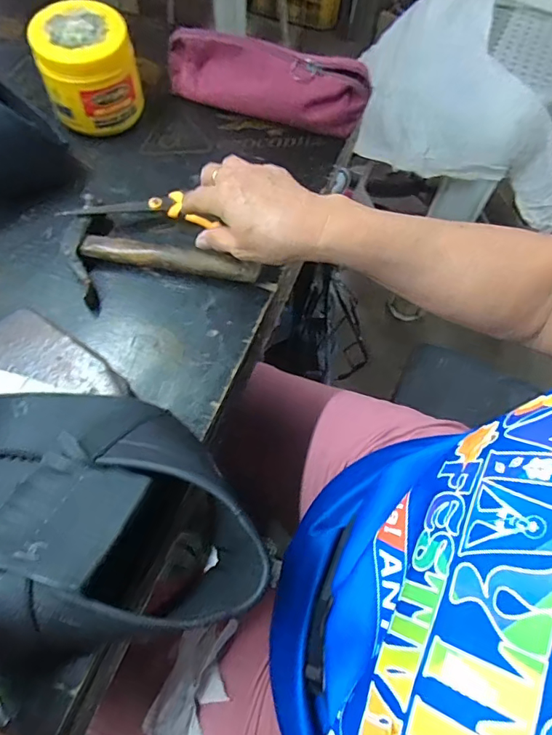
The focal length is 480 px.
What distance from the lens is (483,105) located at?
863 mm

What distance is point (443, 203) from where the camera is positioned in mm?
1022

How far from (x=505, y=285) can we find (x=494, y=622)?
0.245 meters

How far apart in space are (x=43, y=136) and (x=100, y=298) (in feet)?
0.545

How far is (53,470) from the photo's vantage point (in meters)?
0.321

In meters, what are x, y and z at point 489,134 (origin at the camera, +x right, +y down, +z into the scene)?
(0.386, -0.422, 0.874)

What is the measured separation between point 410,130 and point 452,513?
89.8 centimetres

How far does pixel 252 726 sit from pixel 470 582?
11.47 inches

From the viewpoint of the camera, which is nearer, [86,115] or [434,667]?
[434,667]

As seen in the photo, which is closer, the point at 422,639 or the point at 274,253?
the point at 422,639

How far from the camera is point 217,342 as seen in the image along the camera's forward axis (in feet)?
1.403

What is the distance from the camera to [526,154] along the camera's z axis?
34.62 inches

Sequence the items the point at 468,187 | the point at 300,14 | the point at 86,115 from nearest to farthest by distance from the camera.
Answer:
the point at 86,115
the point at 468,187
the point at 300,14

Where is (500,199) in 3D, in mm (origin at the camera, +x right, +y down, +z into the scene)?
(620, -465, 1335)

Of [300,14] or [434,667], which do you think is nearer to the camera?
[434,667]

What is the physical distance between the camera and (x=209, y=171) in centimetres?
41.3

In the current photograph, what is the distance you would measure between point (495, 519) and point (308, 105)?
46.8cm

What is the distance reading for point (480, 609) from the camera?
0.204 m

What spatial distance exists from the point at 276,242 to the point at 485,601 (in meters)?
0.266

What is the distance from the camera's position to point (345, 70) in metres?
0.506

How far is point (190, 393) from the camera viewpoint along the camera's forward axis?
0.407 m

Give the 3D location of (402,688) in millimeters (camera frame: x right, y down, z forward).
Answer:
(54, 138, 208)

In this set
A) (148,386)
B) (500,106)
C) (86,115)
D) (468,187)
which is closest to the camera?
(148,386)
